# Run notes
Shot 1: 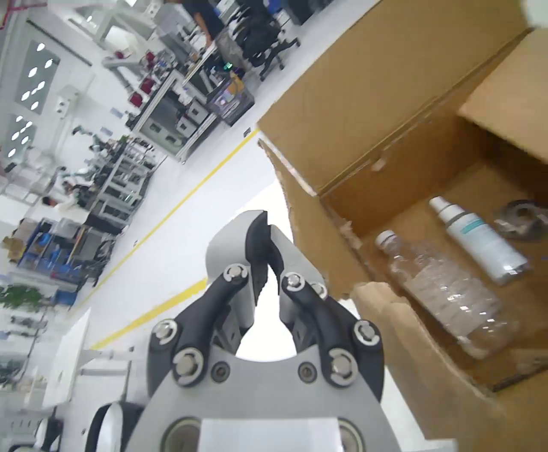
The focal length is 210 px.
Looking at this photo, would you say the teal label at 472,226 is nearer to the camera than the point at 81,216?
yes

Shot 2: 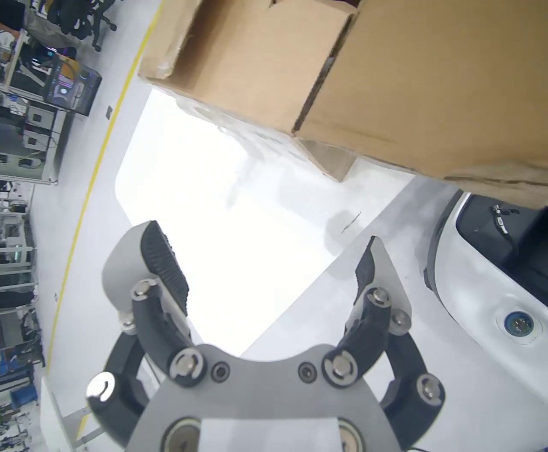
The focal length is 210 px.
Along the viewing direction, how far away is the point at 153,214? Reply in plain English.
Somewhere near 0.49 m.

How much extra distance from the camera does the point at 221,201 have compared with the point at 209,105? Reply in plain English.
Roughly 0.20 m.

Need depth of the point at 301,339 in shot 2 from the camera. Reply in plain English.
It's about 0.93 m away.

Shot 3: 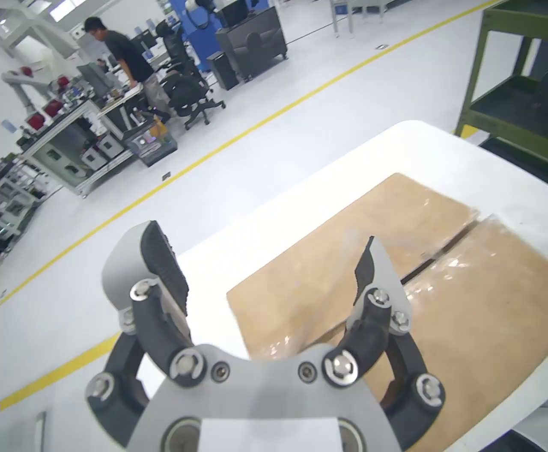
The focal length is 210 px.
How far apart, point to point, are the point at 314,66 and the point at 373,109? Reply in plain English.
It's about 1.45 m.

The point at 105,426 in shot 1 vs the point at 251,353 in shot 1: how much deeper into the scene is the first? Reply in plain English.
Around 0.80 m deeper.

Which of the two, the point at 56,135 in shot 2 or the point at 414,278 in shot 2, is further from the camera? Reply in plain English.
That's the point at 56,135 in shot 2.

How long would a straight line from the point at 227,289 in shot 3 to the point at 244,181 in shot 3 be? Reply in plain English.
Around 1.33 m, point to point.

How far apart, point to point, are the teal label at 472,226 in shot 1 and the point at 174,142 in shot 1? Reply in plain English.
That's roughly 3.73 m.

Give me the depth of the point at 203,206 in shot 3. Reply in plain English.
About 1.71 m from the camera.

